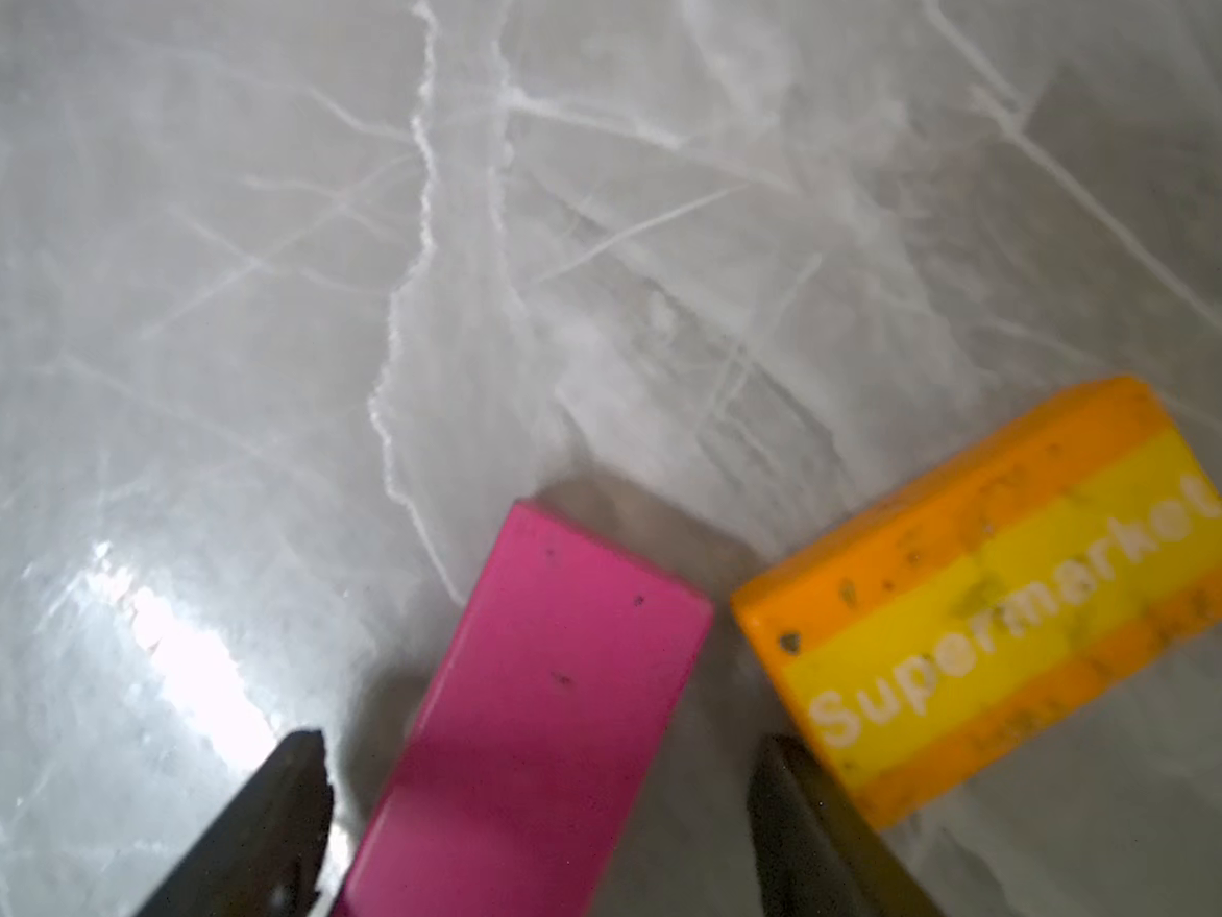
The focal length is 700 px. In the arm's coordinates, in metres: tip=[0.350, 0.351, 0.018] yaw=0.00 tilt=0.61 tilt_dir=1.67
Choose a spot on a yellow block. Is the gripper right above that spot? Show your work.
Yellow block: pixel (1064, 551)
Spot straight below the gripper: (544, 775)
Gap right in the picture ~ 0.065 m
Gap up in the picture ~ 0.029 m
Picture right, in the arm's axes = (cos(yaw), sin(yaw)) = (cos(0.00), sin(0.00)) = (1.000, 0.000)
Picture up, in the arm's axes = (-sin(yaw), cos(yaw)) = (0.000, 1.000)
Move = gap right * picture right + gap up * picture up = 0.065 * (1.000, 0.000) + 0.029 * (0.000, 1.000) = (0.065, 0.029) m
Target = tip + move = (0.350, 0.351) + (0.065, 0.029) = (0.415, 0.380) m
Distance to move = sqrt(0.065**2 + 0.029**2) = 0.071 m
Lined up (within 0.02 m)? 0.071 >= 0.02, so no
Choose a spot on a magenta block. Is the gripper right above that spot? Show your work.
Magenta block: pixel (473, 877)
Spot straight below the gripper: (544, 775)
Gap right in the picture ~ -0.008 m
Gap up in the picture ~ -0.009 m
Picture right, in the arm's axes = (cos(yaw), sin(yaw)) = (cos(0.00), sin(0.00)) = (1.000, 0.000)
Picture up, in the arm's axes = (-sin(yaw), cos(yaw)) = (0.000, 1.000)
Move = gap right * picture right + gap up * picture up = -0.008 * (1.000, 0.000) + (-0.009) * (0.000, 1.000) = (-0.008, -0.009) m
Target = tip + move = (0.350, 0.351) + (-0.008, -0.009) = (0.342, 0.342) m
Distance to move = sqrt((-0.008)**2 + (-0.009)**2) = 0.012 m
Lined up (within 0.02 m)? 0.012 < 0.02, so yes
